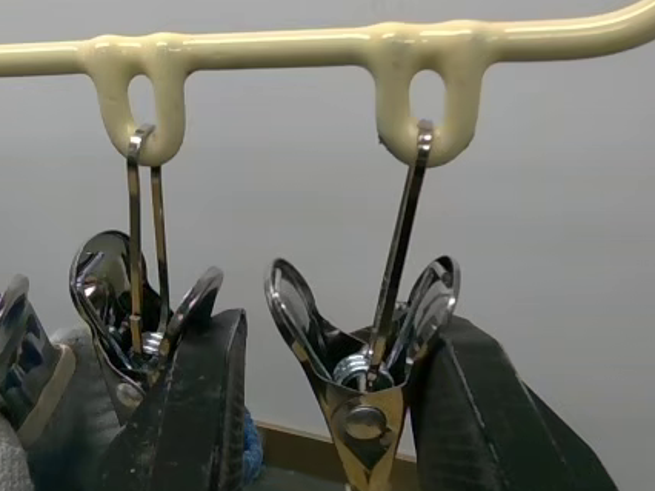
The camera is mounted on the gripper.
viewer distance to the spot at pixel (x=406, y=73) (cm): 9.1
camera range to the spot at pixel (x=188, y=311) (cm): 9.0
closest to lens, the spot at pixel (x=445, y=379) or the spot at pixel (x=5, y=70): spot at pixel (x=445, y=379)
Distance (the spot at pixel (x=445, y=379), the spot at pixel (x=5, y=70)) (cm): 9.8
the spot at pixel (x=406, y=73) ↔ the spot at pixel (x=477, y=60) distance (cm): 1.0
